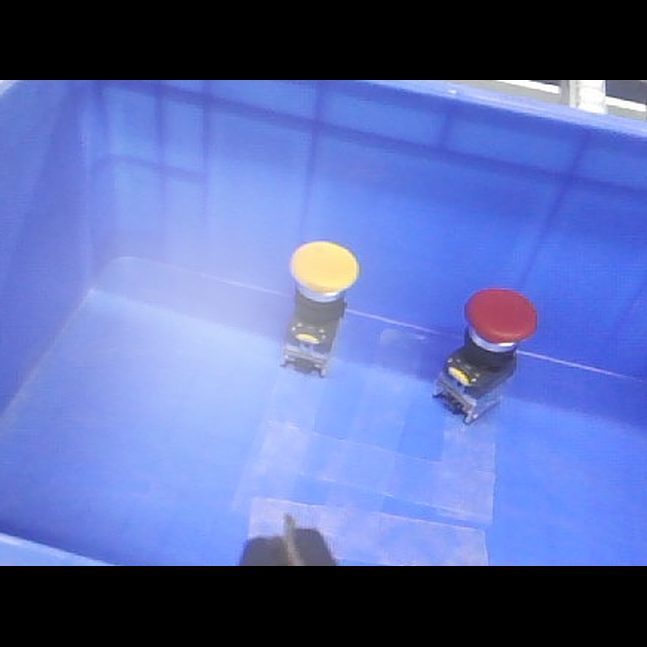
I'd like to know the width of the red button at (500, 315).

1.5 inches

